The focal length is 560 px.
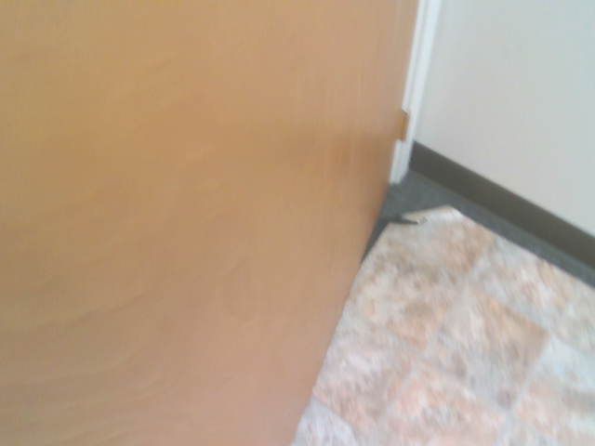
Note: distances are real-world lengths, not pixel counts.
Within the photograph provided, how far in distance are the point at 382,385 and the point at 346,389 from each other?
7.7 centimetres

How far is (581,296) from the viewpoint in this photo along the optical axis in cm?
127.1

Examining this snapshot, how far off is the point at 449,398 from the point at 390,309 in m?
0.216

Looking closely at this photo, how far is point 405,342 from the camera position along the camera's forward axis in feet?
4.013

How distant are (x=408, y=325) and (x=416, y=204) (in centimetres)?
30.5

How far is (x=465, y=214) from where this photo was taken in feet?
4.472

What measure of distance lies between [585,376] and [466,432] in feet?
0.940

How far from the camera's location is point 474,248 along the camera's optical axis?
1.330 metres

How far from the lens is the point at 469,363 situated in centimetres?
120.5

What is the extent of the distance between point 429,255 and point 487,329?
0.205 meters

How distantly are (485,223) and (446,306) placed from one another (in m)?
0.235

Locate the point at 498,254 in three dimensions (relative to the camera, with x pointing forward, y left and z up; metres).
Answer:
(1.321, -0.470, -0.069)

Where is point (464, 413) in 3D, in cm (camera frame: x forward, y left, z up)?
(115.8, -34.1, -38.5)

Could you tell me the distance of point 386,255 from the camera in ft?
4.313

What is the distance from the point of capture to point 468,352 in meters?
1.215

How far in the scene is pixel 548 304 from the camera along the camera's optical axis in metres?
1.265

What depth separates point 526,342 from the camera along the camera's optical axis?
1.225 m

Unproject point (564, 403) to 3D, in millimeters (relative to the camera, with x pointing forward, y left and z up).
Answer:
(1167, -549, -369)
